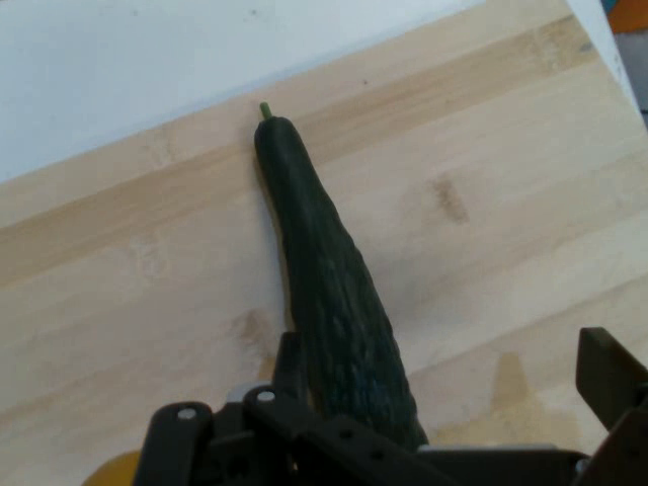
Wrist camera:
Looking at this photo, what's the depth of the point at (451,263)? Give it in mm. Tell me briefly.
=> Estimated at 257 millimetres.
From the camera, how far is the point at (335,316)? Give it in mm. Tell me briefly.
=> 214 millimetres, roughly.
In three-dimensional space, how far apart are the point at (418,41) and the point at (518,86)? Give it in mm. Tell me briefly.
=> ~51 millimetres
how far the point at (552,260) from the point at (335,316)
Give it in mm. Tell me briefly.
=> Approximately 103 millimetres.
I need the actual distance from the point at (553,263) to the point at (451,263), not the on-screen one. Give it in mm. Tell me briefly.
=> 43 millimetres
From the camera's point of view, which is nearer: the point at (124,43) or the point at (553,263)? Tell me briefly.
=> The point at (553,263), I think.
